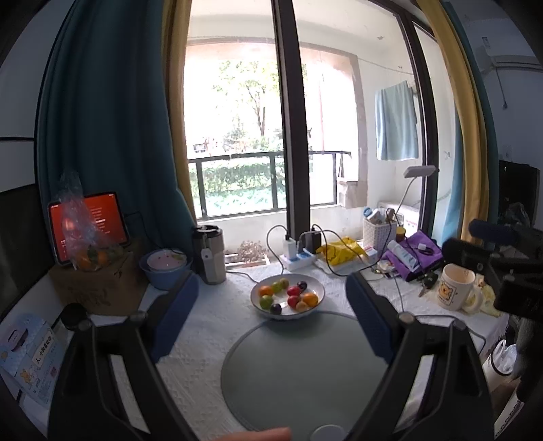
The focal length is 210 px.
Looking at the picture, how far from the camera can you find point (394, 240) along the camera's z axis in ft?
2.011

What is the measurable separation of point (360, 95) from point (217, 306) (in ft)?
8.317

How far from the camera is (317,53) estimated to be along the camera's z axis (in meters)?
1.770

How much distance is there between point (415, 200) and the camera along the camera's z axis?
1949mm

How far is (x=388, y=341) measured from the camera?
0.066 m

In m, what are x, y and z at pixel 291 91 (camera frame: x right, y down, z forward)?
(0.073, -0.429, 0.601)

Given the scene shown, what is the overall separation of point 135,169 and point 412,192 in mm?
2557

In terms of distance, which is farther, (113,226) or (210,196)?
(210,196)

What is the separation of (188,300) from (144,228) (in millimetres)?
625

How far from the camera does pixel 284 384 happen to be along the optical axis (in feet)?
0.840

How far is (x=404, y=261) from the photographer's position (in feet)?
1.622

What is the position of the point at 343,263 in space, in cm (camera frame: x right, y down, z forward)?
(22.1, 13.5, 58.5)

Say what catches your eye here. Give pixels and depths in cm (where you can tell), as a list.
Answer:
- blue bowl (164, 268)
- round grey mat (305, 366): 28.8 cm
- steel tumbler (212, 254): 53.3 cm
- tablet (109, 214): 47.3 cm
- yellow bag (340, 254): 57.7 cm
- white bowl (314, 306): 40.3 cm

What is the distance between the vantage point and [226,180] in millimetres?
2045

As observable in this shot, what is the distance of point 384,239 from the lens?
60.4 centimetres

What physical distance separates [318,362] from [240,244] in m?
1.844

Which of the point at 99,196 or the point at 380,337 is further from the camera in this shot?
the point at 99,196

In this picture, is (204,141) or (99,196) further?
(204,141)
